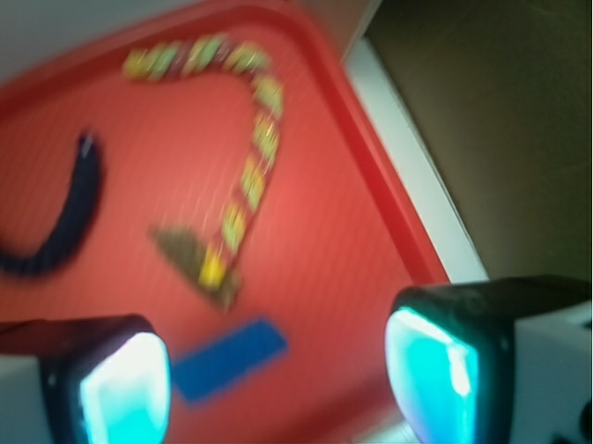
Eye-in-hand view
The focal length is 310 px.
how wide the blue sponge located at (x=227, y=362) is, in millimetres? 30
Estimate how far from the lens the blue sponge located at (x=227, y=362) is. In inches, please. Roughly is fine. 8
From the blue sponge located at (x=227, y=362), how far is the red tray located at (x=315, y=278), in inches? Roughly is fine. 3
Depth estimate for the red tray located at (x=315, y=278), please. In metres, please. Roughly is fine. 0.21
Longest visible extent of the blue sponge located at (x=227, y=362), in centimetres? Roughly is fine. 8
